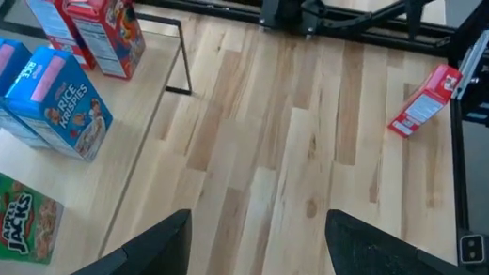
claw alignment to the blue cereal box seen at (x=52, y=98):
20 cm left, 2 cm up
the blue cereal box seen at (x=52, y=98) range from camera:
31 cm
